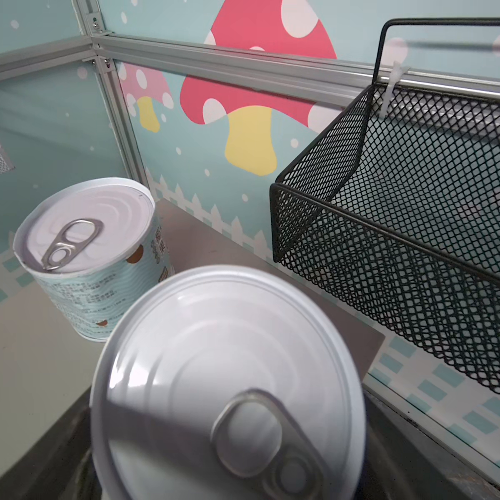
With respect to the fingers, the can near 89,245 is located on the left.
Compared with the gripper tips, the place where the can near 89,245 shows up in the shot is higher.
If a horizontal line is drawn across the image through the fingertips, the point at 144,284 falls above it.
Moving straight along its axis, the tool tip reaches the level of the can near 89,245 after 2.6 inches.
